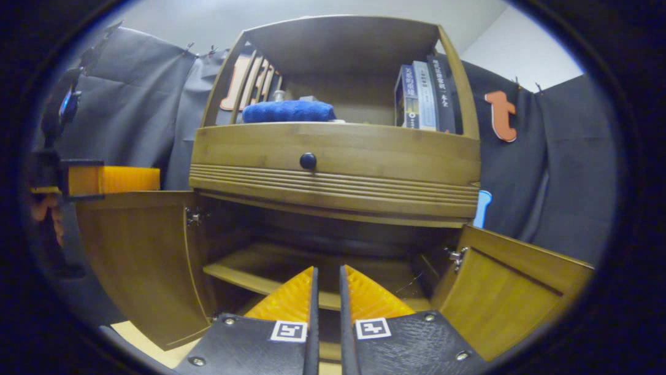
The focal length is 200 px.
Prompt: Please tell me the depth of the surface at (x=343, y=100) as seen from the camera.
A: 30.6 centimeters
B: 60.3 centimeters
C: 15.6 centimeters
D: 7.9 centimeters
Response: B: 60.3 centimeters

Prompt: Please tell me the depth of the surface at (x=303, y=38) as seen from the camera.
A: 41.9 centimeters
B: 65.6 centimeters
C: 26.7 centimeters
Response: A: 41.9 centimeters

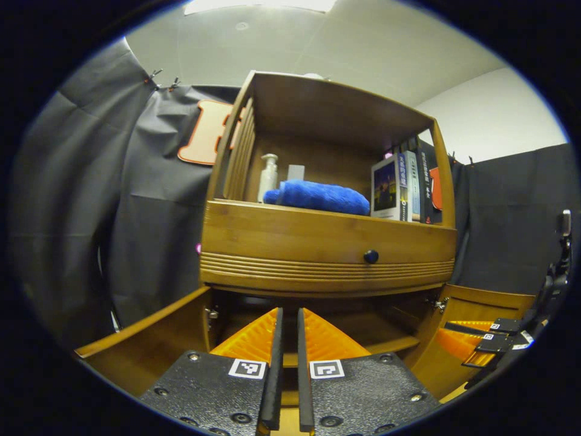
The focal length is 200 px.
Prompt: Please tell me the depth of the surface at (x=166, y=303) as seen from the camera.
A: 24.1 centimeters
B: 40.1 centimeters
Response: B: 40.1 centimeters

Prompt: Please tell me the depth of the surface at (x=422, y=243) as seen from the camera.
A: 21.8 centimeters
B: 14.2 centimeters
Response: A: 21.8 centimeters

